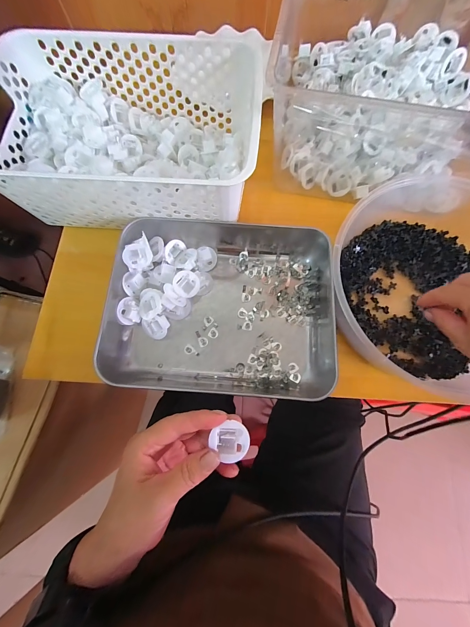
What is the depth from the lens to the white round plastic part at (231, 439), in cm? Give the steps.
Edges: (229, 419), (229, 464)
Real size across the line of sight ≈ 3.7 cm
Apparent size = 464 − 419 = 45 px
Focal length ≈ 250 px
Distance = focal length × real size ÷ apparent size = 250 × 3.7 ÷ 45 = 20.6 cm
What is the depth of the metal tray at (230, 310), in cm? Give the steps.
Edges: (102, 313), (334, 312)
Real size across the line of sight ≈ 28.3 cm
Apparent size = √((334 − 102)² + (313 − 312)²) = 232 px
Distance = focal length × real size ÷ apparent size = 250 × 28.3 ÷ 232 = 30.5 cm
